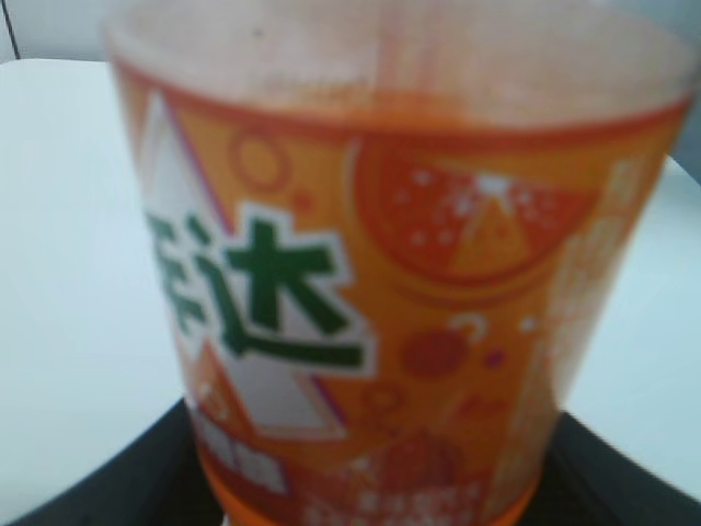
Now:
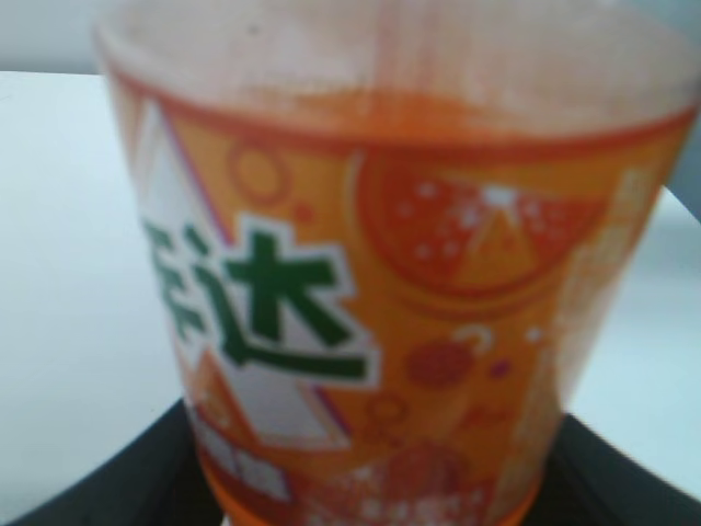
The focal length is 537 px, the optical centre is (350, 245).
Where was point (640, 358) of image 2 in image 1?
[644, 305]
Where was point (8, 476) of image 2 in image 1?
[119, 381]
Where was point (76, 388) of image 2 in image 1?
[166, 318]
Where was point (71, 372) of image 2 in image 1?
[160, 306]
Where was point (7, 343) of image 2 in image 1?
[101, 284]
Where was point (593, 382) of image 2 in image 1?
[604, 322]
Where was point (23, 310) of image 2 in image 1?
[111, 259]
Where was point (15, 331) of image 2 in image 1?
[107, 275]
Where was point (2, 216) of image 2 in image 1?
[78, 185]
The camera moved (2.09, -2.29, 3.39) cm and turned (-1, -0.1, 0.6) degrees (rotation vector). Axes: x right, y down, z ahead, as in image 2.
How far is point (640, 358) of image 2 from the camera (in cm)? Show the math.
Same point in image 1: (644, 305)
Lens distortion: small
Corrected for the turn = (644, 305) rotated by (1, 0.1, -0.6) degrees = (645, 292)
Shift in y = 292 - 358 = -66 px
Pixels from centre = 292 - 245 = 47 px
Depth = (focal length * move down - pixels from centre * move ahead) / shift = (537 * (-2.29) - 47 * 3.39) / (-66) = (-1229.73 - 159.33) / (-66) = -1389.06 / (-66) = 21.0 cm
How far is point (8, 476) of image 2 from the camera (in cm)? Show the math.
Same point in image 1: (119, 381)
Lens distortion: small
Corrected for the turn = (119, 381) rotated by (1, 0.1, -0.6) degrees = (122, 373)
Shift in x = 122 - 8 = 114 px
Pixels from centre = 122 - 350 = -228 px
Depth = (focal length * move right - pixels from centre * move ahead) / shift = (537 * 2.09 - (-228) * 3.39) / 114 = (1122.33 - (-772.92)) / 114 = 1895.25 / 114 = 16.6 cm
